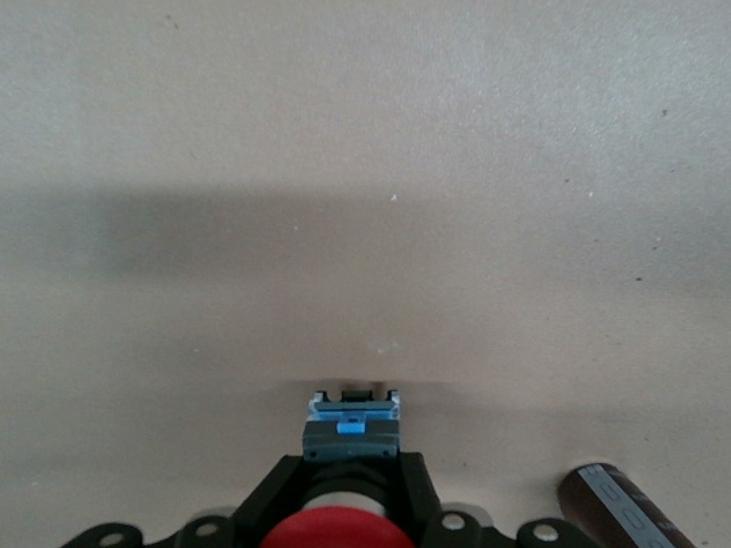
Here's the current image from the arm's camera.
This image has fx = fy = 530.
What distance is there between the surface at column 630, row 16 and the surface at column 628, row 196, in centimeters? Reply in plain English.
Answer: The distance of the surface at column 630, row 16 from the surface at column 628, row 196 is about 5.7 centimeters.
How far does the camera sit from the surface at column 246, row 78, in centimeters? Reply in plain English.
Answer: The surface at column 246, row 78 sits 17.3 centimeters from the camera.
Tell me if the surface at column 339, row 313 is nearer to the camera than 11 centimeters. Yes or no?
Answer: no
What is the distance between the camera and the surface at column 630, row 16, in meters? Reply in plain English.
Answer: The surface at column 630, row 16 lies at roughly 0.166 meters from the camera.
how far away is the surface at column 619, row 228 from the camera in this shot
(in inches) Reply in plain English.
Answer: The surface at column 619, row 228 is at a depth of 7.1 inches.
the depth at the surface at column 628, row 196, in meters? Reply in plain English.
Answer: The surface at column 628, row 196 has a depth from the camera of 0.178 meters.
